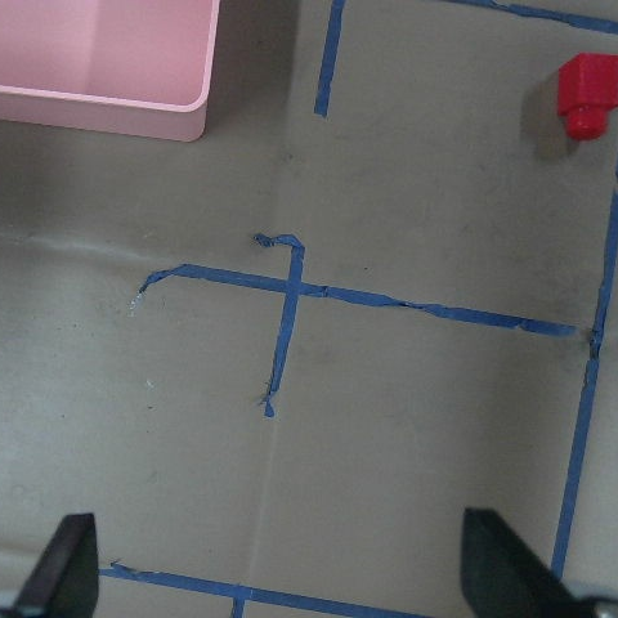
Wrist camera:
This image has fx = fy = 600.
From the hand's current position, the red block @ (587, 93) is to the right.
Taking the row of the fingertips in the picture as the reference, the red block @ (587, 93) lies above it.
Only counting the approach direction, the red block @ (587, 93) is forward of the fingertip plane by 29.1 cm.
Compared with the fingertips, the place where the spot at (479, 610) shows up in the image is lower.
